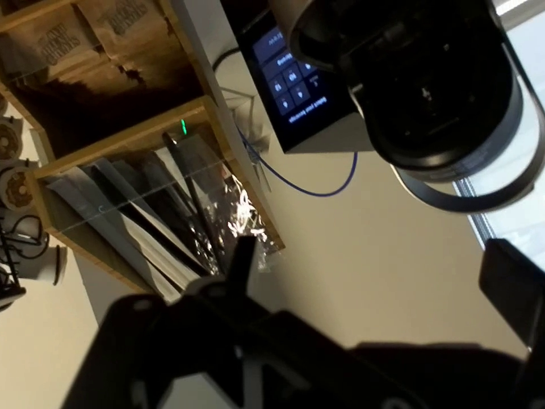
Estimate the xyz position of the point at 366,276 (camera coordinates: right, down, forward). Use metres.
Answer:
(0.232, 0.178, 1.014)

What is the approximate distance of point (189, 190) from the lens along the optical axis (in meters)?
0.42

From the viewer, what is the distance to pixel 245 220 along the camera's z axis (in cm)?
44.5

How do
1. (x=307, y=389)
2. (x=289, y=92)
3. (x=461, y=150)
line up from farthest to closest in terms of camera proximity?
(x=289, y=92), (x=461, y=150), (x=307, y=389)

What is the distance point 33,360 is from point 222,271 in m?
0.67

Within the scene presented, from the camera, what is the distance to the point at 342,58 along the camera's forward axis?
32.4 cm

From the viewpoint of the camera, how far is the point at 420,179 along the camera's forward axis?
31.0cm

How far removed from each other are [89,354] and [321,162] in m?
0.96

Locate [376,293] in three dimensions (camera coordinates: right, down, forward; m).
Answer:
(0.255, 0.220, 1.010)

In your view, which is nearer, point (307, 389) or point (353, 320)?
point (307, 389)

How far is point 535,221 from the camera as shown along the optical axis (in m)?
0.92

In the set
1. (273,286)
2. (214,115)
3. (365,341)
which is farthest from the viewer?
(273,286)

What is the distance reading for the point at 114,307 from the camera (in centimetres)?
10.7

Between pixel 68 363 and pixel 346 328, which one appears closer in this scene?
pixel 68 363

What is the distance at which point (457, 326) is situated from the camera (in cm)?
93.6

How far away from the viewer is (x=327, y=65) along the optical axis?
0.32 meters

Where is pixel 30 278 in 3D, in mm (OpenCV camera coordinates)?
(-275, 84, 486)

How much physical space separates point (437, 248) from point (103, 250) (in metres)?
0.76

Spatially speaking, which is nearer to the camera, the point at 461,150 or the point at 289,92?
the point at 461,150

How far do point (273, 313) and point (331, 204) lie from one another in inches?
37.20

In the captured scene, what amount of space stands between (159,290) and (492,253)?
40.8 cm

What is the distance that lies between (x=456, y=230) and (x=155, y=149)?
2.462ft

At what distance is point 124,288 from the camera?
84.4cm
